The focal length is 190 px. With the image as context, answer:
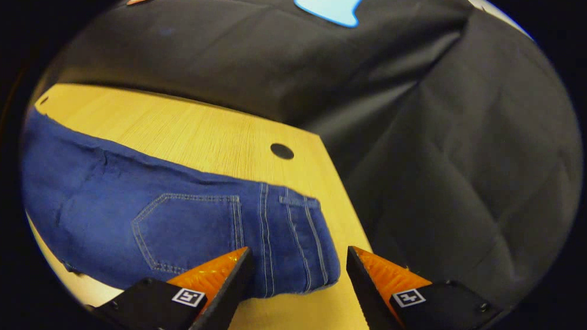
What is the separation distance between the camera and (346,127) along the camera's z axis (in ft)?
2.04

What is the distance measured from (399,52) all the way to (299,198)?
0.57m

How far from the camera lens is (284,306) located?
0.15 meters

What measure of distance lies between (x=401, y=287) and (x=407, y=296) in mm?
15

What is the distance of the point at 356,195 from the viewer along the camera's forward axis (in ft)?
2.49

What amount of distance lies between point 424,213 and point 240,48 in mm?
774

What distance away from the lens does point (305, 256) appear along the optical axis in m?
0.20

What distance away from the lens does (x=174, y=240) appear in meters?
0.15

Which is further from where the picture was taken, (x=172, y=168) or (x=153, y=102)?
(x=153, y=102)

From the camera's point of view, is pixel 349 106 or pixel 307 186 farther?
pixel 349 106

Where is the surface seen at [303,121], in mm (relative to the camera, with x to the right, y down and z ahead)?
(31, -151, 560)

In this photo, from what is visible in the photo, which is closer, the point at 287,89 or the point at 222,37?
the point at 222,37

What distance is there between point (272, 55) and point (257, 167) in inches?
11.32

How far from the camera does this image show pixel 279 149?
0.42 meters

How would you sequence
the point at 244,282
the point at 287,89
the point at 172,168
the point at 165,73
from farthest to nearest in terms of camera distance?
the point at 287,89
the point at 165,73
the point at 172,168
the point at 244,282

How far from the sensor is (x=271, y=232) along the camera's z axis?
0.717 feet

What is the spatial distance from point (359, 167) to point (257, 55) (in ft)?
2.03

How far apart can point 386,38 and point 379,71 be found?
5.11 inches

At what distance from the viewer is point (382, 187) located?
673mm

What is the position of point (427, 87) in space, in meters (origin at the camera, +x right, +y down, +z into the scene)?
(0.497, -0.341, 0.517)

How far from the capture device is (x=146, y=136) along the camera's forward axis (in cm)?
24.4

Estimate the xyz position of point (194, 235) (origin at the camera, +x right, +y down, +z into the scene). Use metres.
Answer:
(-0.109, 0.085, 0.172)

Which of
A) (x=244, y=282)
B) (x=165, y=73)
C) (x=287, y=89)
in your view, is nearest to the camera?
(x=244, y=282)
